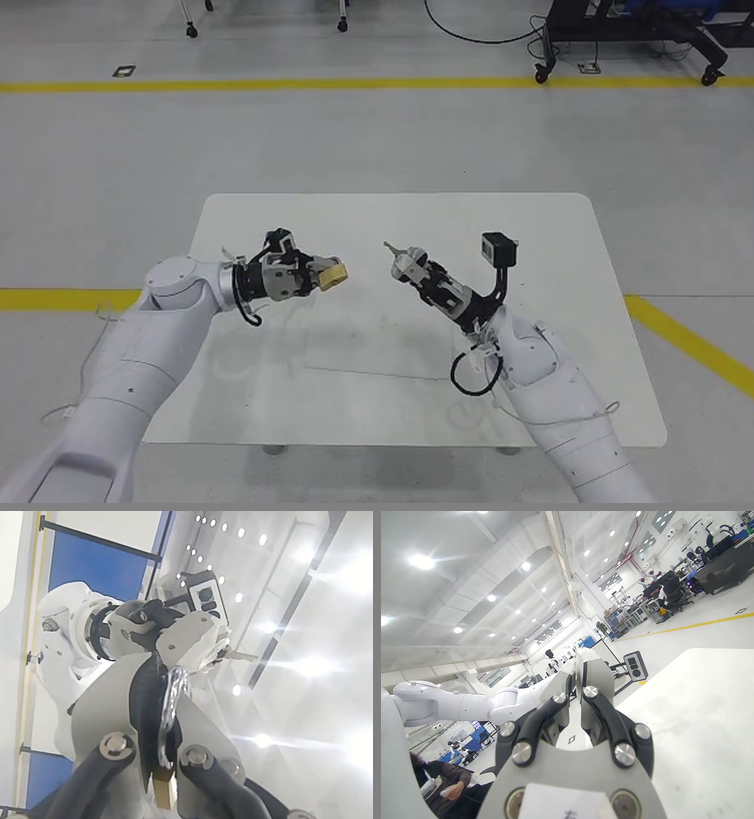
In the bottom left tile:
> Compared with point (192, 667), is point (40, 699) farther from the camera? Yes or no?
yes
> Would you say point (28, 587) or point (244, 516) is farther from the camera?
point (244, 516)
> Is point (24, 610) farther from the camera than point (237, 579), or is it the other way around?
point (237, 579)
